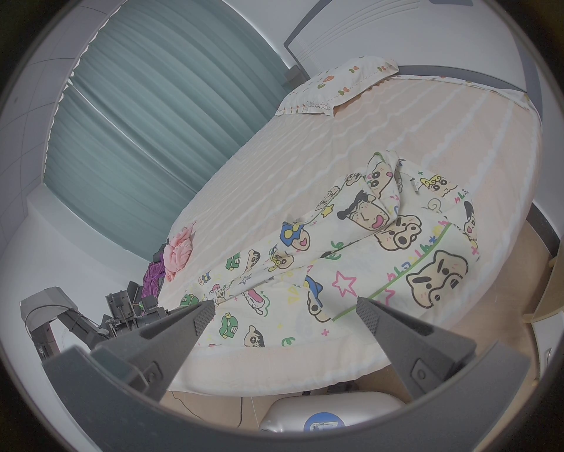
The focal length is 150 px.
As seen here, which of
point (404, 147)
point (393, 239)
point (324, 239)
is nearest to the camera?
point (393, 239)

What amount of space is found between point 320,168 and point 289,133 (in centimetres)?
38.3

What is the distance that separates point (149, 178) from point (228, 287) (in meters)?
1.919

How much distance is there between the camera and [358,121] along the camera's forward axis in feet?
1.050

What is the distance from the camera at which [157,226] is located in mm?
1739

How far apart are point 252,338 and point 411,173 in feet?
1.070

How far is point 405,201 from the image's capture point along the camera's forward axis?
0.162 meters

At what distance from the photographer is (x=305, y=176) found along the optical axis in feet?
1.095

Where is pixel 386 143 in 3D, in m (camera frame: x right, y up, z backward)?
(0.196, 0.155, -0.227)

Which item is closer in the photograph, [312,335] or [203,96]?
[312,335]

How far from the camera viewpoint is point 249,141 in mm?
1106

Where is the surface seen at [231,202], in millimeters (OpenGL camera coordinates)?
(-188, 89, -547)

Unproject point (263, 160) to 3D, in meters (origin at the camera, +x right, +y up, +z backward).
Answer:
(-0.074, 0.265, -0.582)

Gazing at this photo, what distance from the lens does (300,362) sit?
14.1 centimetres

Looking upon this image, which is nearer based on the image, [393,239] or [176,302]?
[393,239]

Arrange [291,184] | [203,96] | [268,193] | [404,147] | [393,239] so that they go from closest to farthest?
[393,239], [404,147], [291,184], [268,193], [203,96]

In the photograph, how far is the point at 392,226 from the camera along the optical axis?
0.438ft

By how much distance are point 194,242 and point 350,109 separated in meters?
0.764

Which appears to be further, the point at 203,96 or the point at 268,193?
the point at 203,96

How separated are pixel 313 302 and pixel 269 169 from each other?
43.1 cm

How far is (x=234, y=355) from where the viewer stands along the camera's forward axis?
0.191 metres

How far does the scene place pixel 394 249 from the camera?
4.68 inches

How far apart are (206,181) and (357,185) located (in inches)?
70.18
